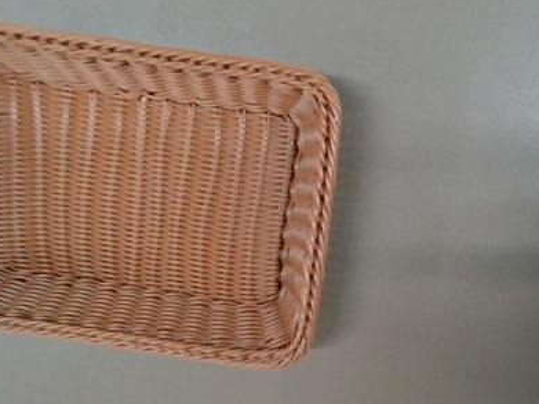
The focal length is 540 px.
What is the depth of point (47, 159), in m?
0.474
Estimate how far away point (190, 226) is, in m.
0.485
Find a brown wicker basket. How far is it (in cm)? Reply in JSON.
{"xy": [121, 193], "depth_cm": 48.0}
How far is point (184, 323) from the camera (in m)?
0.471
